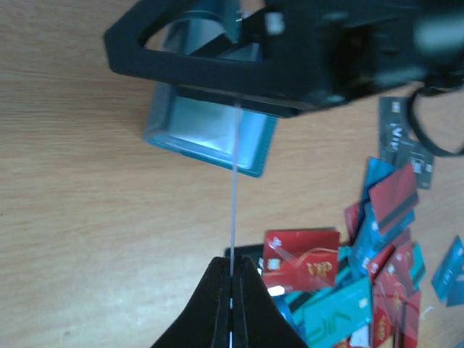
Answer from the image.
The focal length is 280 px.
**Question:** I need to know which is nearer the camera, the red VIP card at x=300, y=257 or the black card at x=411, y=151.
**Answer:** the red VIP card

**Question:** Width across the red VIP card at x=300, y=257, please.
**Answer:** 6 centimeters

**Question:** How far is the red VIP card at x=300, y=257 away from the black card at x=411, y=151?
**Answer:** 19 centimeters

